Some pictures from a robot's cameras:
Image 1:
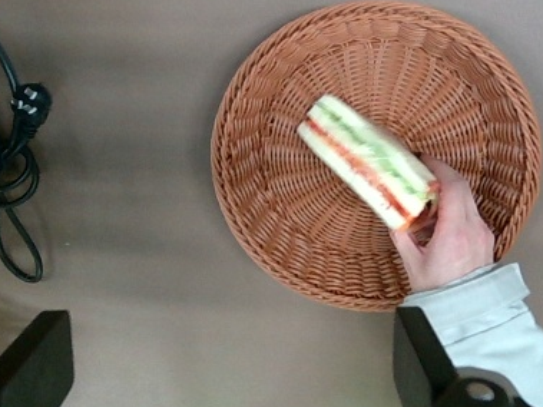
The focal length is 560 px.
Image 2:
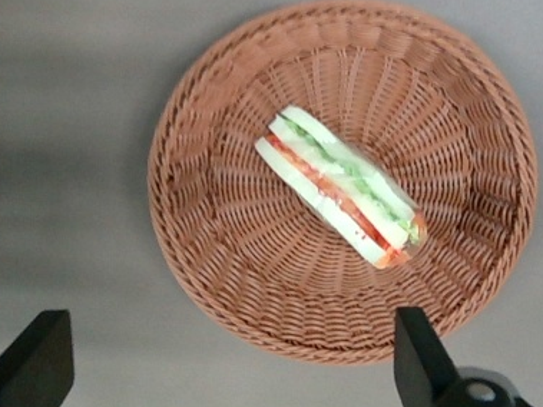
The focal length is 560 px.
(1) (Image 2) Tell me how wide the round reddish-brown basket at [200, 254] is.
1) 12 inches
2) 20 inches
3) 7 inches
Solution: 1) 12 inches
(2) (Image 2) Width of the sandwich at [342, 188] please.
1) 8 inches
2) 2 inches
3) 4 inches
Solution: 2) 2 inches
